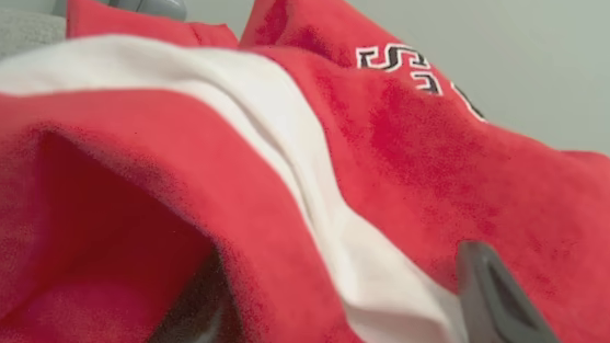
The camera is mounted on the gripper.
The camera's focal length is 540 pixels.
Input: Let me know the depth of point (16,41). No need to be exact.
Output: 0.26 metres
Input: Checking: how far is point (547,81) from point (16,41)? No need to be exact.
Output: 0.63 metres
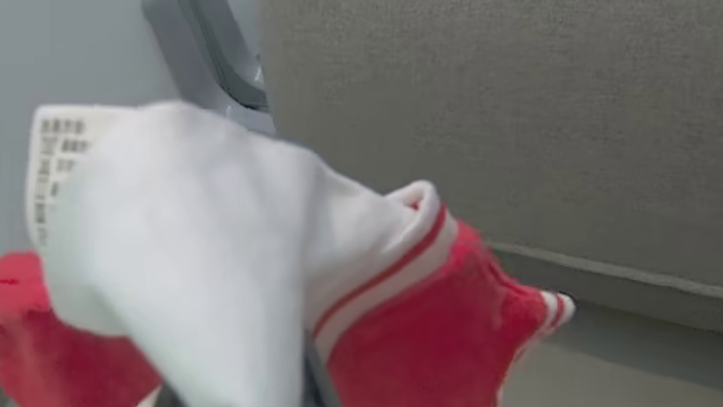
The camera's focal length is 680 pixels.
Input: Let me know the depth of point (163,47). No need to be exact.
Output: 0.75 metres
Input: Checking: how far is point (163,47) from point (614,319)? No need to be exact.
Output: 0.53 metres
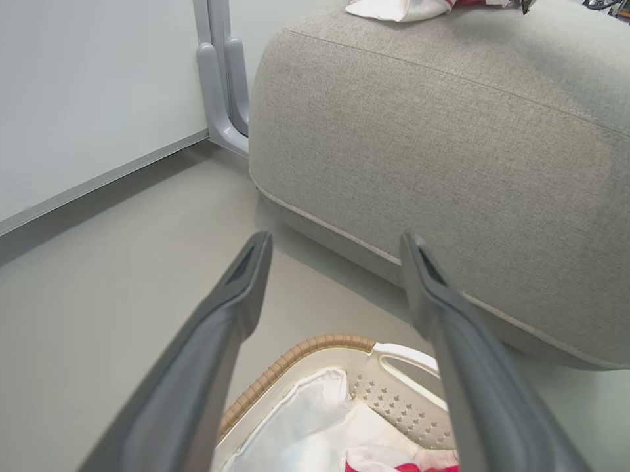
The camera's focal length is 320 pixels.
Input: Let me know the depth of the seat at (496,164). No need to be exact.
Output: 0.29 metres
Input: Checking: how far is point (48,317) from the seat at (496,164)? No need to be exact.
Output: 0.59 metres
